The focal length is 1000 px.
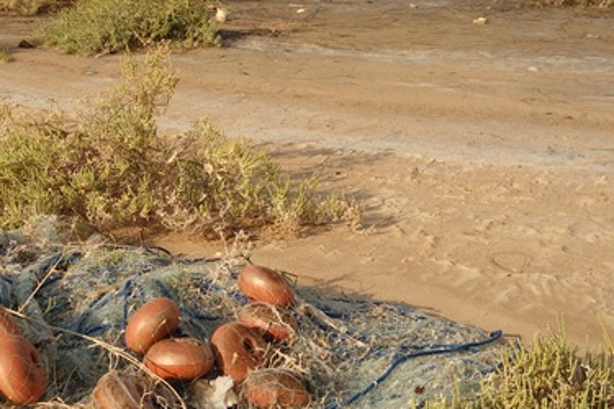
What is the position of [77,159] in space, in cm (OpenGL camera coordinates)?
(-142, 28, -610)

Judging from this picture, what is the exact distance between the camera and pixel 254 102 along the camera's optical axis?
9654 millimetres

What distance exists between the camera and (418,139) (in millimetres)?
8472

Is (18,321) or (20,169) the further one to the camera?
(20,169)

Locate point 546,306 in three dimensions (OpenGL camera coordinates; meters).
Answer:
(1.21, -0.52, -5.27)

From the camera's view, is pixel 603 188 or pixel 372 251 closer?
pixel 372 251

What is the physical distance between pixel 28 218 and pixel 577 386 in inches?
121

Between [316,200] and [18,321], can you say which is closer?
[18,321]

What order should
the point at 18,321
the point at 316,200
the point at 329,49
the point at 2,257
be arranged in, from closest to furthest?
the point at 18,321, the point at 2,257, the point at 316,200, the point at 329,49

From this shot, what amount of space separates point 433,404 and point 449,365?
61cm

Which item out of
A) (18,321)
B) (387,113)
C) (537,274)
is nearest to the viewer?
(18,321)

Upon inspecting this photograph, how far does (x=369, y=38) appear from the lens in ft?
43.2

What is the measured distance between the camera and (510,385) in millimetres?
3652

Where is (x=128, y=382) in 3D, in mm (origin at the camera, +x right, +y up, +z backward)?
(-650, -645, -3603)

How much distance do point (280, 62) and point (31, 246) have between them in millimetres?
7055

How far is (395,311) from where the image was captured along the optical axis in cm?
481

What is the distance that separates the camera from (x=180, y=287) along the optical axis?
175 inches

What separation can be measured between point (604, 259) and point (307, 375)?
2.67m

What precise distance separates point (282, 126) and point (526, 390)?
5.49 meters

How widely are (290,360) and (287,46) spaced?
29.2ft

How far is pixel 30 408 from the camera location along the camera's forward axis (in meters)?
3.60

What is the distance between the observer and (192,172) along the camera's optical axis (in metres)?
6.31

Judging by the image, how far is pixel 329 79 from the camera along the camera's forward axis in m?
10.7
